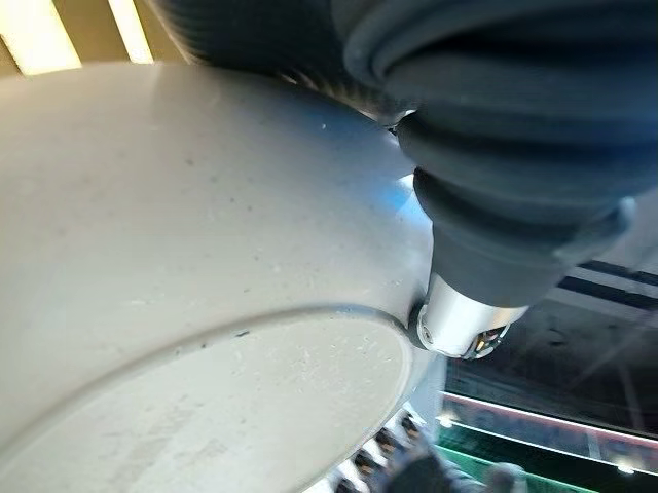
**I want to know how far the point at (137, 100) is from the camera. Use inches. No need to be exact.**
The depth is 3 in.

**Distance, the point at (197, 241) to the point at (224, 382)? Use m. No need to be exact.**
About 0.04 m apart.

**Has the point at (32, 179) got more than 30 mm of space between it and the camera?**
Yes.

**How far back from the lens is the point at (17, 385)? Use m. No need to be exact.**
The point at (17, 385) sits about 0.07 m away.

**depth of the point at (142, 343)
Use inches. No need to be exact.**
Maybe 3 in.

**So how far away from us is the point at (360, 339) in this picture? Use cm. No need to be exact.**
Estimated at 11 cm.

